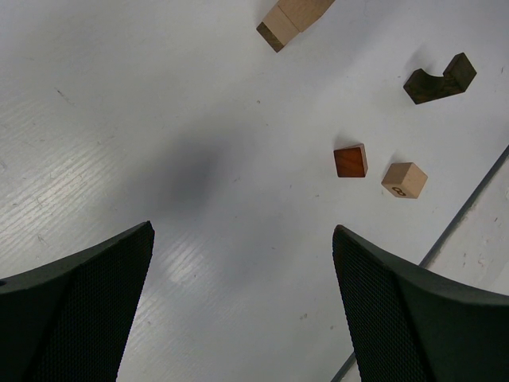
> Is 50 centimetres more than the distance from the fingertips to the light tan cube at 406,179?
yep
